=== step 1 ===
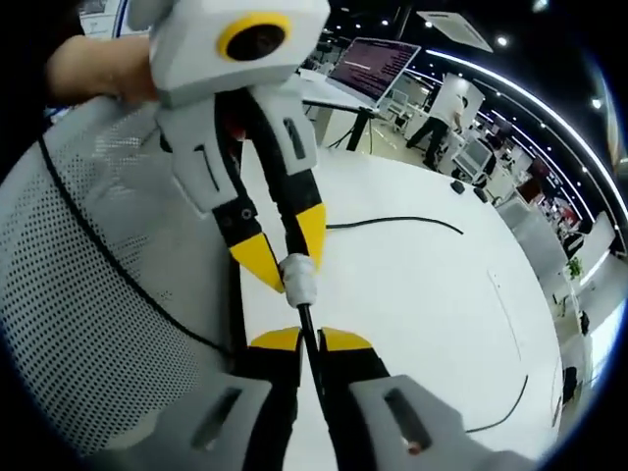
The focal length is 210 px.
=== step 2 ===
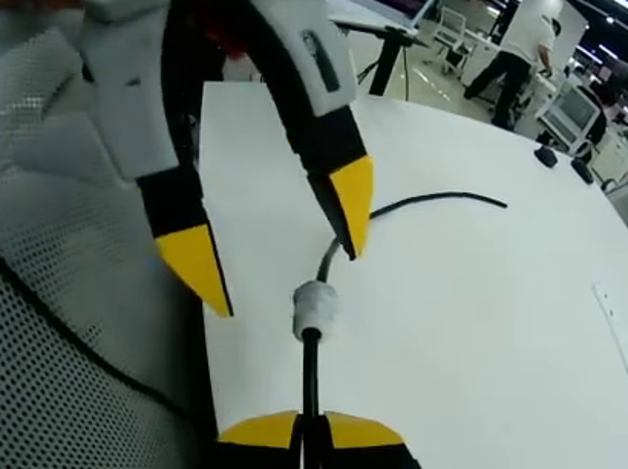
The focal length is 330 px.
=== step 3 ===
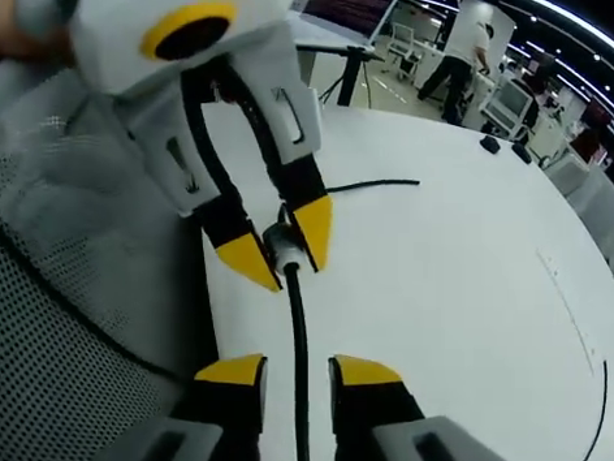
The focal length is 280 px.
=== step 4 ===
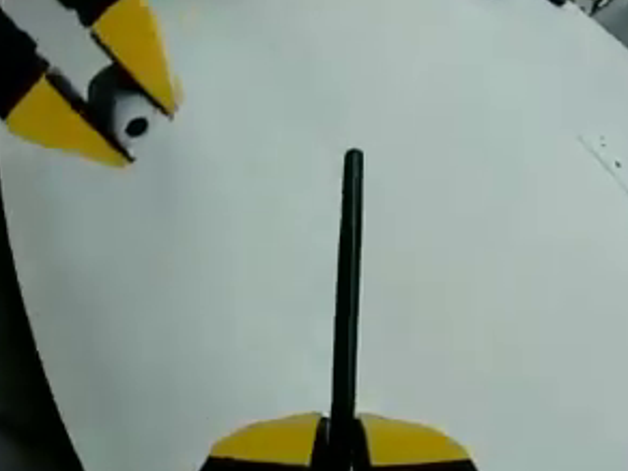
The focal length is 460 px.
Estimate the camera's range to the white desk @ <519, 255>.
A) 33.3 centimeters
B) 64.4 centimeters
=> A
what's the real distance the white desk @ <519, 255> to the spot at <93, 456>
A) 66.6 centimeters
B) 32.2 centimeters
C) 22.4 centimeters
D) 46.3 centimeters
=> B
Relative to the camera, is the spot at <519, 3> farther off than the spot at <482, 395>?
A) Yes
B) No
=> A
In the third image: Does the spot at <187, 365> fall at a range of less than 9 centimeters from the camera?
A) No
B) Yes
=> A
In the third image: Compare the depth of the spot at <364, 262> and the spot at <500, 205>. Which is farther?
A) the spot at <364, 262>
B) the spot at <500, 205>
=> B
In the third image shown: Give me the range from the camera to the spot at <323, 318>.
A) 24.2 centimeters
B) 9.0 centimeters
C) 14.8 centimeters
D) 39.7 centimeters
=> A
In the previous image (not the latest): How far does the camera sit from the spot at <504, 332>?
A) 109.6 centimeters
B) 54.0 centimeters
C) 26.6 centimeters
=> C
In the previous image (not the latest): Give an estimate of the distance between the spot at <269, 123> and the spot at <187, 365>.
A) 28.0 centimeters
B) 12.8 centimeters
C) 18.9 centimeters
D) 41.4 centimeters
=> C
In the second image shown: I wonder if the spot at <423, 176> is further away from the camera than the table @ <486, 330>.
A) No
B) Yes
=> B
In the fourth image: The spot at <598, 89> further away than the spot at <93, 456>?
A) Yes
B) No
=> A
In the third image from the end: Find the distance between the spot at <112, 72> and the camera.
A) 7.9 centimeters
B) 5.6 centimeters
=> A
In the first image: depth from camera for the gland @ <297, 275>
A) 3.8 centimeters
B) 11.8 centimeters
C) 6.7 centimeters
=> B
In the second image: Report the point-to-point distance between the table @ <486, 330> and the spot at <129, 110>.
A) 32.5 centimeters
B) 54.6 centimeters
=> A
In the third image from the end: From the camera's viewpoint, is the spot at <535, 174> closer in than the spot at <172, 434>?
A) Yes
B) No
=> B
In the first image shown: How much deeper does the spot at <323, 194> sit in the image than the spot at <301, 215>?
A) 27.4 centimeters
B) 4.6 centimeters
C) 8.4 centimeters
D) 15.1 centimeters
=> A
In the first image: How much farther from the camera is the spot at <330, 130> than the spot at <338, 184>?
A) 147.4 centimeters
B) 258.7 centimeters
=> A
